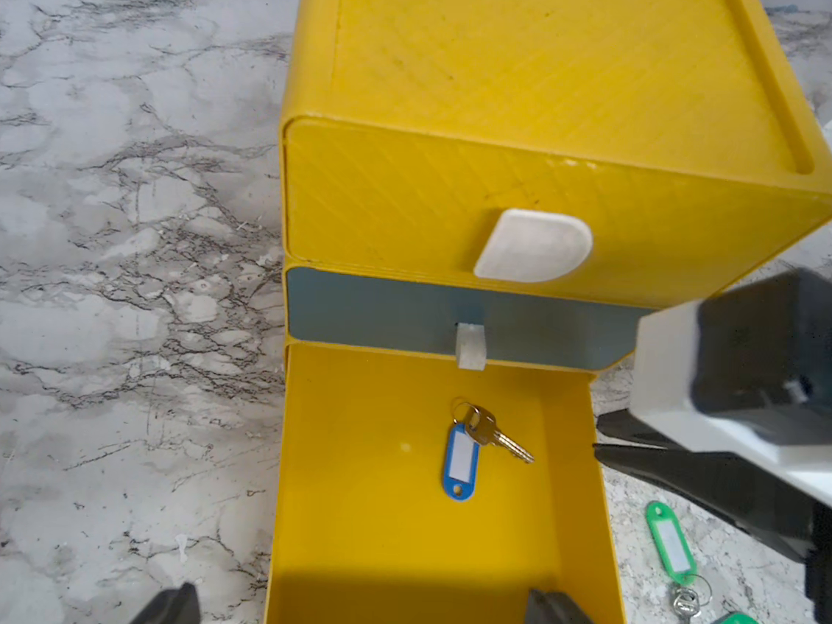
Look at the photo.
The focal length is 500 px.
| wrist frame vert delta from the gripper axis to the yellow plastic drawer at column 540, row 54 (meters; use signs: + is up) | 0.090 |
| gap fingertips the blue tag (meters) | 0.246 |
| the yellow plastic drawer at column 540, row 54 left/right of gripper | right |
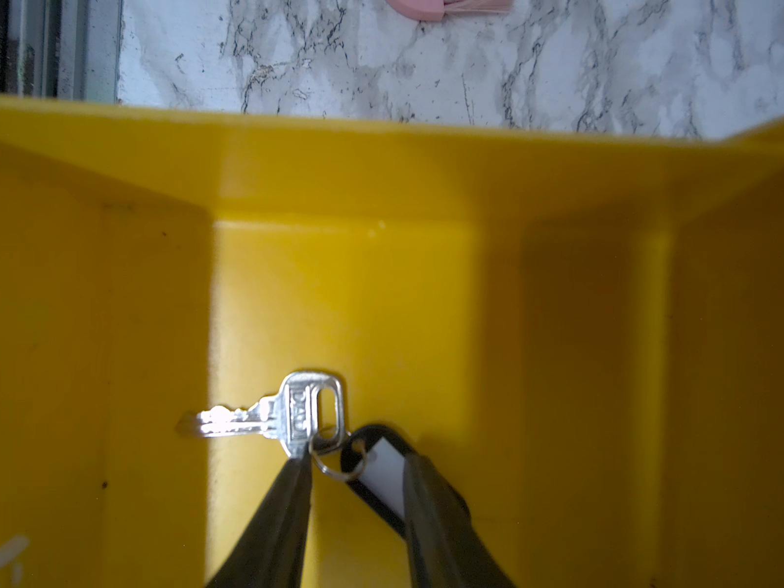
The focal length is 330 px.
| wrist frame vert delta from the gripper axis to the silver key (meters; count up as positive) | 0.010 |
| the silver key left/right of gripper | left |
